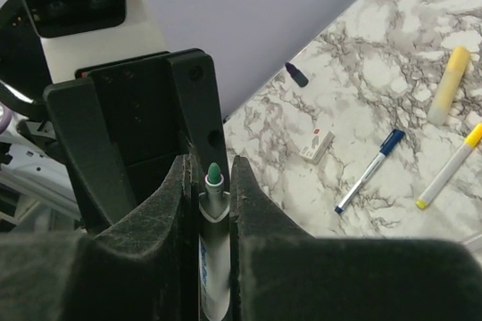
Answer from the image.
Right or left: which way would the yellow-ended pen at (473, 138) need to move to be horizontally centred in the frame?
left

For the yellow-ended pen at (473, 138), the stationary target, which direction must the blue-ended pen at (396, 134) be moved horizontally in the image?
right

